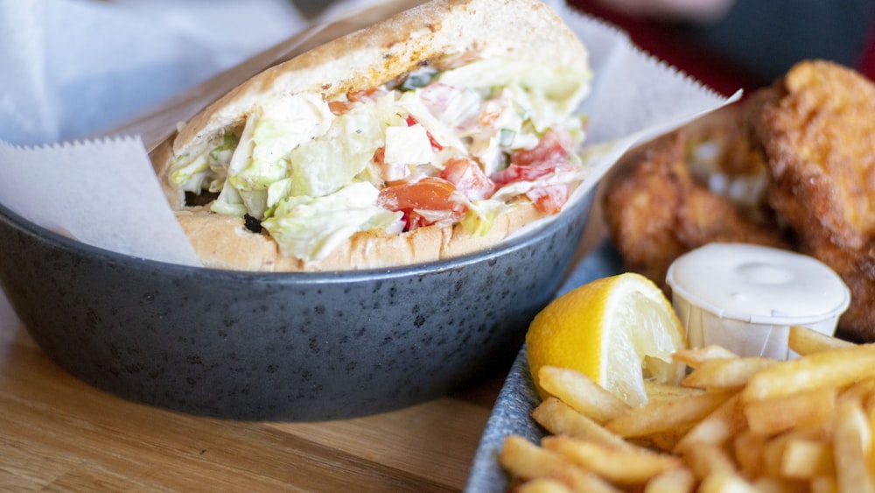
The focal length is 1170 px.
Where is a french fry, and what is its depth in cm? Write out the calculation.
Position in the image: (612, 459)
Endpoints: (541, 443), (679, 466)
Size in the image = √((679 − 541)² + (466 − 443)²) = 140 px
Real size ≈ 3.9 cm
Distance = focal length × real size / size in the image = 1170 × 3.9 / 140 = 32.6 cm
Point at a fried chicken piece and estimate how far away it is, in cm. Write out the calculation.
Position in the image: (688, 196)
Endpoints: (609, 235), (759, 161)
Size in the image = √((759 − 609)² + (235 − 161)²) = 167 px
Real size ≈ 7.2 cm
Distance = focal length × real size / size in the image = 1170 × 7.2 / 167 = 50.4 cm
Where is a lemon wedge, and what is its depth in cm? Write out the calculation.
Position in the image: (610, 335)
Endpoints: (529, 330), (685, 341)
Size in the image = √((685 − 529)² + (341 − 330)²) = 156 px
Real size ≈ 5.1 cm
Distance = focal length × real size / size in the image = 1170 × 5.1 / 156 = 38.2 cm
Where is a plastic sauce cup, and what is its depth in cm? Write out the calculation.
Position in the image: (753, 298)
Endpoints: (673, 292), (850, 301)
Size in the image = √((850 − 673)² + (301 − 292)²) = 177 px
Real size ≈ 6.4 cm
Distance = focal length × real size / size in the image = 1170 × 6.4 / 177 = 42.3 cm
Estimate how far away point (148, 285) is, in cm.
35.5
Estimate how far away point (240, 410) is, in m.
0.385
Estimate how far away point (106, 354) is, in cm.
37.9
